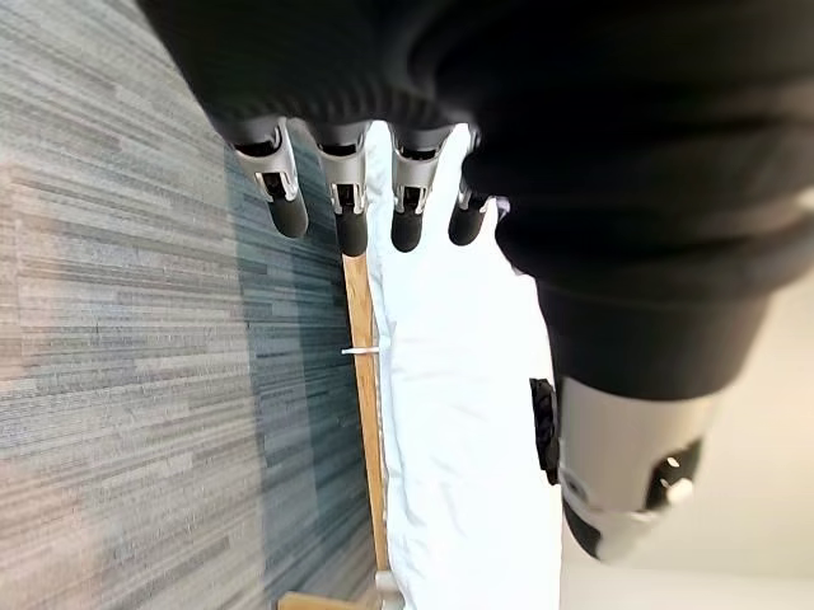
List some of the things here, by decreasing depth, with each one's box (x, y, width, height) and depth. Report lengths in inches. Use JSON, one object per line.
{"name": "wooden bed frame", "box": [277, 255, 112, 355], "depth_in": 34.5}
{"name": "white bed sheet", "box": [368, 123, 193, 487], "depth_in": 30.3}

